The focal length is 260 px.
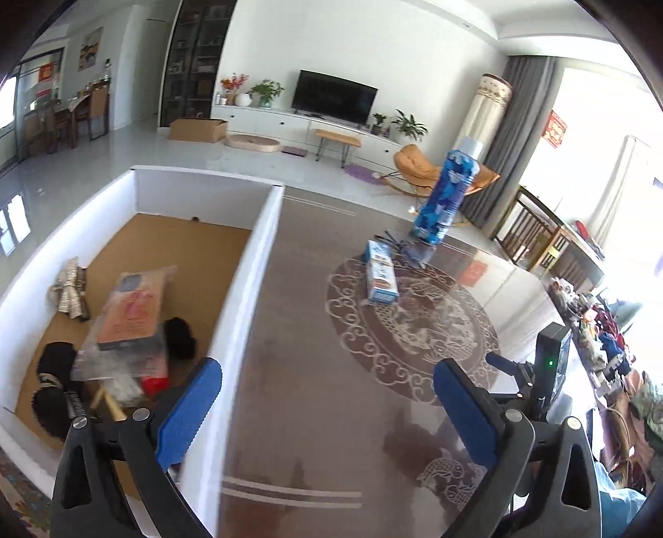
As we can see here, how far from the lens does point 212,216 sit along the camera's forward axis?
0.42m

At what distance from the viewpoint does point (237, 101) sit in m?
2.24

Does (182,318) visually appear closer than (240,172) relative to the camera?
Yes

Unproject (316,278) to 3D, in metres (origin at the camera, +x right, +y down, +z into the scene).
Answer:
(-0.014, -0.012, 0.410)

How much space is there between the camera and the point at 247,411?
0.24 metres

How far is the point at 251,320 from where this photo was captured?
1.058 ft

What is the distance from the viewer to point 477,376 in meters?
0.35

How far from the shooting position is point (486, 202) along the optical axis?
83.32 inches

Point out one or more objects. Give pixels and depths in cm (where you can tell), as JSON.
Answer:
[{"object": "wrapped orange phone case", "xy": [131, 313]}, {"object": "silver bow hair clip", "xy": [71, 288]}, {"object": "toothpaste box", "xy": [380, 275], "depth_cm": 42.2}, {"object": "can", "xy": [446, 195], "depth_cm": 53.1}]

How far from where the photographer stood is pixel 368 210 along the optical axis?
0.65 meters

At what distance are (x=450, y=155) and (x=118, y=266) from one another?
70.9 cm

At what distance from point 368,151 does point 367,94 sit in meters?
0.71

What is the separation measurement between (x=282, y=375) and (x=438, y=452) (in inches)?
8.70

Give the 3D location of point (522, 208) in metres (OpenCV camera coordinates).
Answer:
(1.888, -0.743, 1.810)

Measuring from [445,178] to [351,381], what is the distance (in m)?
0.50

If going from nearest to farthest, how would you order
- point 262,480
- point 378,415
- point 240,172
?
point 262,480 < point 378,415 < point 240,172

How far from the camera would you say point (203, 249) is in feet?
1.25

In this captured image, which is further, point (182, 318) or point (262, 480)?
point (182, 318)
